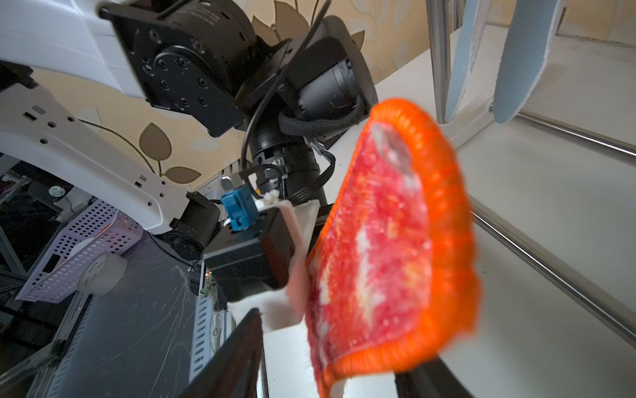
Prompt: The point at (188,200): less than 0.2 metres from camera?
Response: No

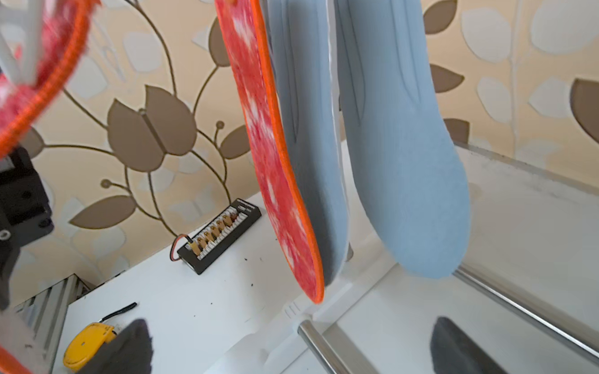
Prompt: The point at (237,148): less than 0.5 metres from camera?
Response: No

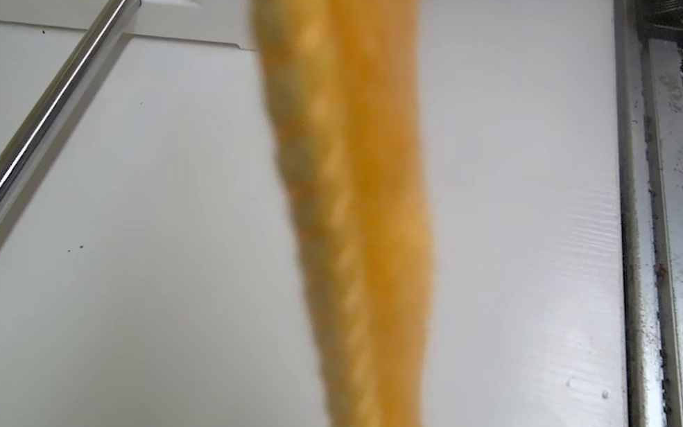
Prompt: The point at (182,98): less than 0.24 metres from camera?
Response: No

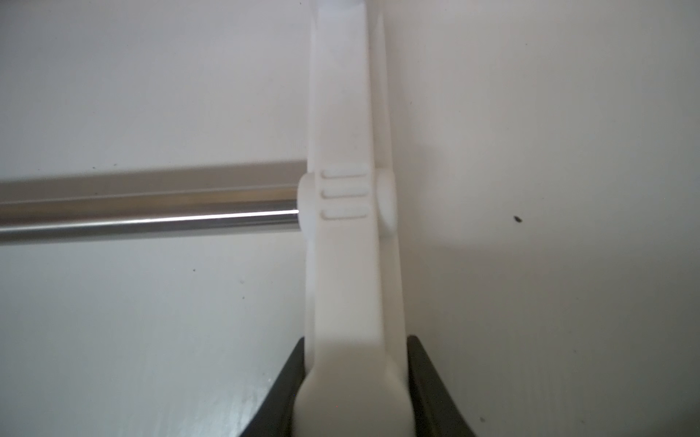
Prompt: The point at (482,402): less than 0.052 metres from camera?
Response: No

